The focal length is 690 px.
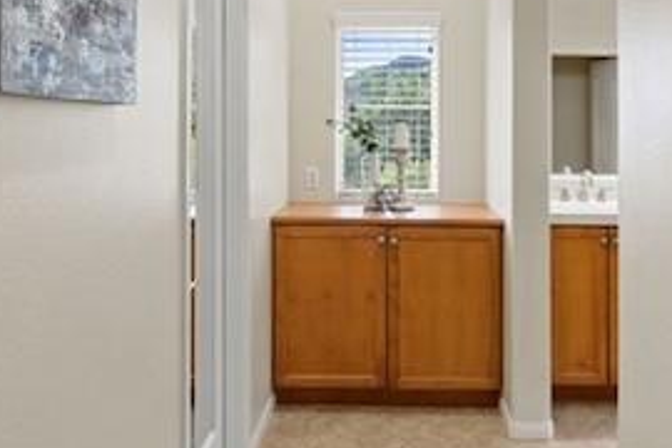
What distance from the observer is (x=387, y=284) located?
11.3ft

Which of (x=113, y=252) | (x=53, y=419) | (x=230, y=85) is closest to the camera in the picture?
(x=53, y=419)

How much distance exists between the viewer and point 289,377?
3.51 metres

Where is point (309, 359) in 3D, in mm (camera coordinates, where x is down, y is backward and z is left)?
(654, -3507, 105)

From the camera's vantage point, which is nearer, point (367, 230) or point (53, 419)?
point (53, 419)

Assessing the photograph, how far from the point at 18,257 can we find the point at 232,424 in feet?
6.16

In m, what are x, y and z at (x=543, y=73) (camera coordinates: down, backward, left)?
(-0.67, -2.93, -0.93)

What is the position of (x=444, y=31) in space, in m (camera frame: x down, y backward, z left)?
(-1.10, -3.82, -0.63)

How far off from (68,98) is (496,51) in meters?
2.64

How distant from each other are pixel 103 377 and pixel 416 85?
2856mm

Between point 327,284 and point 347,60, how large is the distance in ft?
4.38

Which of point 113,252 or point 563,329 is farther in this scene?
point 563,329

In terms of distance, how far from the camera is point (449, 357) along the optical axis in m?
3.42

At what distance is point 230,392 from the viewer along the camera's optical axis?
2869mm

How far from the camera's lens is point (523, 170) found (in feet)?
9.79

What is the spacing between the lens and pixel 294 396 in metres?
3.57

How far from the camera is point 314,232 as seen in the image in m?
3.45

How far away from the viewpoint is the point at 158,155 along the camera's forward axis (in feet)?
5.77

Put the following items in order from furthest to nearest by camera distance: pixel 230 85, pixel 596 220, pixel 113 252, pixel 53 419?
pixel 596 220, pixel 230 85, pixel 113 252, pixel 53 419

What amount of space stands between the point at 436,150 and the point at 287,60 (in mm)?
983

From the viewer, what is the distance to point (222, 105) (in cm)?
275

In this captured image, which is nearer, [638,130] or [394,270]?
[638,130]

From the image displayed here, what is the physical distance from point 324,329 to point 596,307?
1347mm
